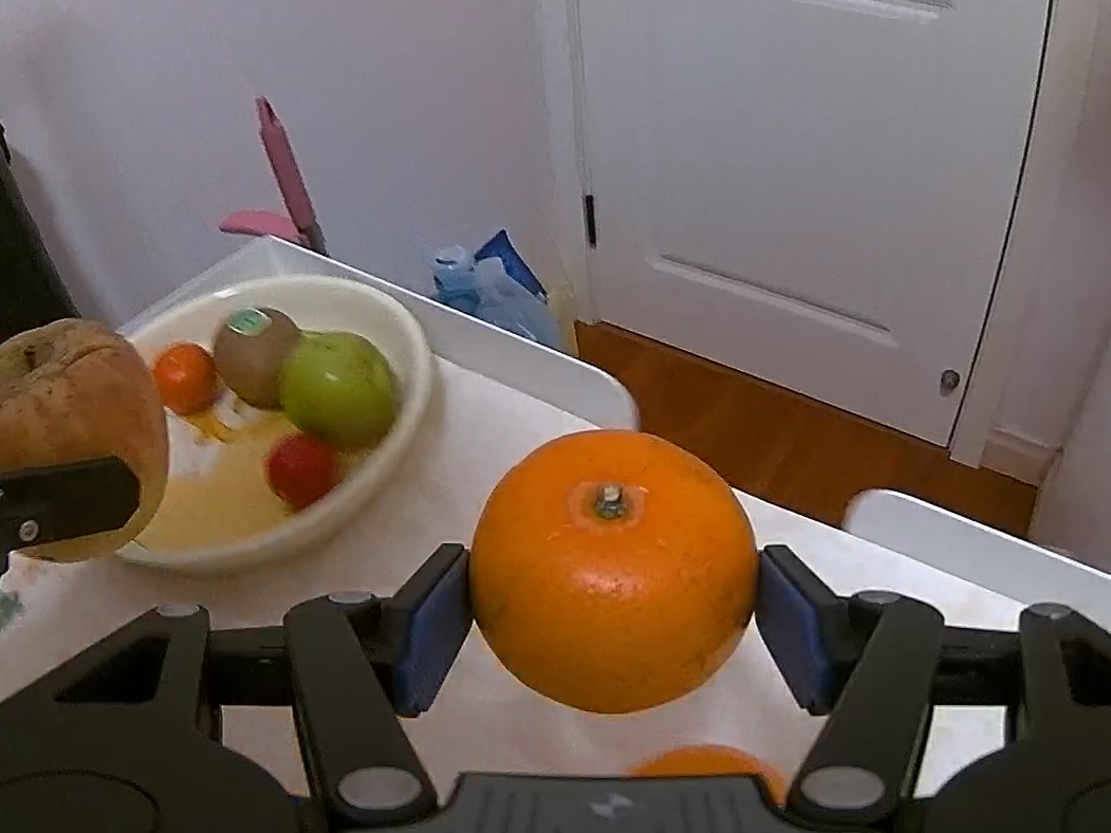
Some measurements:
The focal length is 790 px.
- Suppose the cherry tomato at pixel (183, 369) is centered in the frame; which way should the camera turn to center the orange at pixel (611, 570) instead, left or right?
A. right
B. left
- A
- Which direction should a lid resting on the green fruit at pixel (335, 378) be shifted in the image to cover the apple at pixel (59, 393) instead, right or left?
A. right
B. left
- B
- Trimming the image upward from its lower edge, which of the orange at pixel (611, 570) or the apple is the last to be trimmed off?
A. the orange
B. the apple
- B
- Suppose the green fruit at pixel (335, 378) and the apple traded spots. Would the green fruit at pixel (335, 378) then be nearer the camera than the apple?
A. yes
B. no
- A
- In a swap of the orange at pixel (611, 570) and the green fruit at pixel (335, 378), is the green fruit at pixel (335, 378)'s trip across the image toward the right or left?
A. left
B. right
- B
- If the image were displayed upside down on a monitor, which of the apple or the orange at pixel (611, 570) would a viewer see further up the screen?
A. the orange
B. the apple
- A
